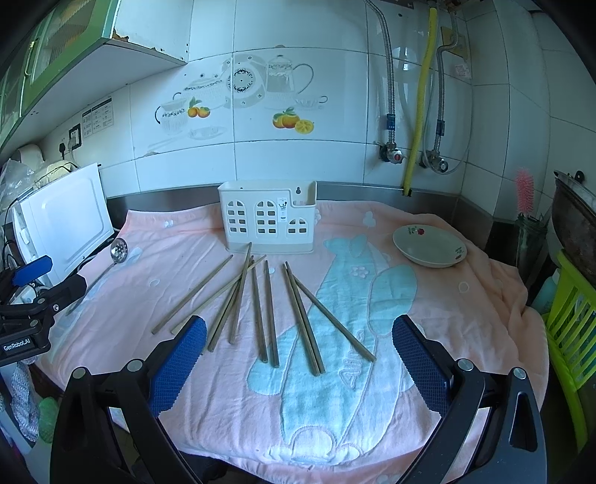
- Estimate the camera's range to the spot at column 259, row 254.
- 483 mm.
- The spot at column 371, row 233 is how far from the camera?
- 565 mm.
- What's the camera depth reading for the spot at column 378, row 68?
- 399 mm.
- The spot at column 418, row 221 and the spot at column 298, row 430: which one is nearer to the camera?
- The spot at column 298, row 430.
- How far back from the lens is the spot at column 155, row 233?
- 561 mm.
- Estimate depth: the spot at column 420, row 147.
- 488 mm.
